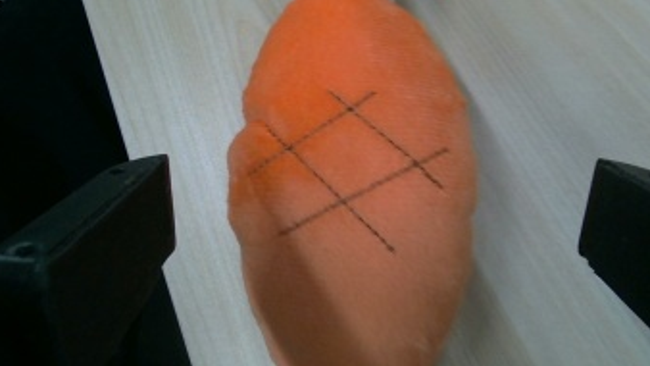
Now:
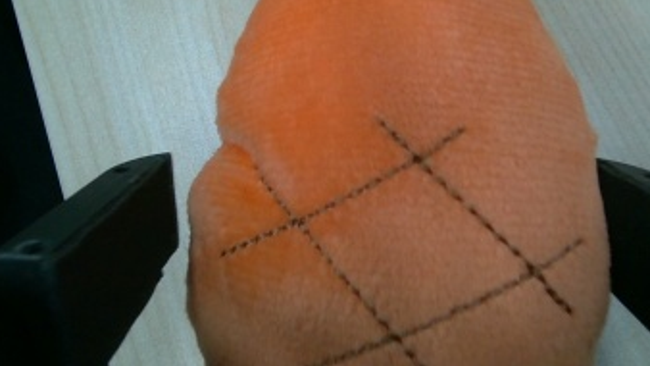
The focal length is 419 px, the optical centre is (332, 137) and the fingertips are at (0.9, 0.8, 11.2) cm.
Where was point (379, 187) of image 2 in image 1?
[331, 124]
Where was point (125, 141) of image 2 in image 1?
[178, 145]
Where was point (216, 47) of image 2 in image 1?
[238, 78]
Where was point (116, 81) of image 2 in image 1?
[171, 106]
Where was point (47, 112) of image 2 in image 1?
[124, 130]
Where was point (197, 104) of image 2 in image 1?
[226, 116]
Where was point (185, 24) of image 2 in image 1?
[217, 64]
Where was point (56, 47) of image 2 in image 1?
[130, 87]
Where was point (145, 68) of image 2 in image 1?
[190, 95]
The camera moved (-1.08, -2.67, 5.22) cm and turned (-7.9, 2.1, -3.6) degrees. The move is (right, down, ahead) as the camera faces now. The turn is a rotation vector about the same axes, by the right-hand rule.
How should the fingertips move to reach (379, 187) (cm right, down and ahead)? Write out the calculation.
Match in image 1: (331, 124)
Lens distortion: small
Without the rotation = (331, 124) rotated by (7.9, -2.1, 3.6) degrees = (318, 65)
Parallax in y = 65 - 187 = -122 px
Pixels from centre = 65 - 137 = -72 px
Depth = (focal length * move down - pixels from centre * move ahead) / parallax = (419 * (-2.67) - (-72) * 5.22) / (-122) = (-1118.73 - (-375.84)) / (-122) = -742.89 / (-122) = 6.1 cm
Right of the camera = (x - centre x) * depth / focal length = (379 - 332) * 6.1 / 419 = 0.7 cm
Down from the camera = (y - centre y) * depth / focal length = (187 - 137) * 6.1 / 419 = 0.7 cm
From the fingertips = (right, down, depth) - fingertips = (0.7, 0.7, 6.1) - (0.9, 0.8, 11.2) = (-0.2, -0.1, -5.1) cm
Between the fingers? maybe
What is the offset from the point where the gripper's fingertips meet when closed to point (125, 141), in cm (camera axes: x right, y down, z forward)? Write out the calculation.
Match in image 1: (178, 145)
Lens distortion: small
Without the rotation = (178, 145) rotated by (7.9, -2.1, 3.6) degrees = (161, 76)
Parallax in y = 76 - 141 = -65 px
Pixels from centre = 76 - 137 = -61 px
Depth = (focal length * move down - pixels from centre * move ahead) / parallax = (419 * (-2.67) - (-61) * 5.22) / (-65) = (-1118.73 - (-318.42)) / (-65) = -800.31 / (-65) = 12.3 cm
Right of the camera = (x - centre x) * depth / focal length = (125 - 332) * 12.3 / 419 = -6.1 cm
Down from the camera = (y - centre y) * depth / focal length = (141 - 137) * 12.3 / 419 = 0.1 cm
From the fingertips = (right, down, depth) - fingertips = (-6.1, 0.1, 12.3) - (0.9, 0.8, 11.2) = (-7.0, -0.7, 1.1) cm
Between the fingers? no
